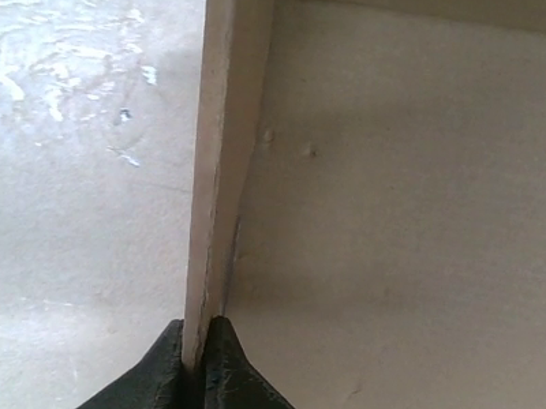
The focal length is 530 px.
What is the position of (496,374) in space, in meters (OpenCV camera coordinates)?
(0.074, 0.057, 0.178)

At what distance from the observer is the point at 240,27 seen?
119 mm

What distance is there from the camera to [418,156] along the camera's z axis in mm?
158

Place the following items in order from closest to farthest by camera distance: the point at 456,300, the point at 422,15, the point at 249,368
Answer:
the point at 249,368 < the point at 422,15 < the point at 456,300

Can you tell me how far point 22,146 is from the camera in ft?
0.512

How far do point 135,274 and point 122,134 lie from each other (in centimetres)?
4.5

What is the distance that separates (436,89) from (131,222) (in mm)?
98

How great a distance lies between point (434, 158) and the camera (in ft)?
0.520

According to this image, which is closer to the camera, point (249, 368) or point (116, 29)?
point (249, 368)

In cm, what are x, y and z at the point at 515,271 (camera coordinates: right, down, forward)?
(7.4, 2.1, 16.8)

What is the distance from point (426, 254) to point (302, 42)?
73mm

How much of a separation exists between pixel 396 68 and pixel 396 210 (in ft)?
0.133

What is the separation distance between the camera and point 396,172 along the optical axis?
15.9cm

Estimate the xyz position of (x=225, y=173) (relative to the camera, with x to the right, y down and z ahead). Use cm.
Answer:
(-1.2, -0.7, 13.3)

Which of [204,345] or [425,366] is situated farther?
[425,366]

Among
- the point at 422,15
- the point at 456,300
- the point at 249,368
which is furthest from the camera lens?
the point at 456,300

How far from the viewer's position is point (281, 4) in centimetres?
14.7

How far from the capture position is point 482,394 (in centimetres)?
18.0

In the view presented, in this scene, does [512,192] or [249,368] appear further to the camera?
[512,192]

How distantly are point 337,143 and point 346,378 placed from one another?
3.12 inches

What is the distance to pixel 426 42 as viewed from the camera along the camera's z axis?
0.493 ft

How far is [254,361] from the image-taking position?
175mm

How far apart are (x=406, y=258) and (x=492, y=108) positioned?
0.049 metres
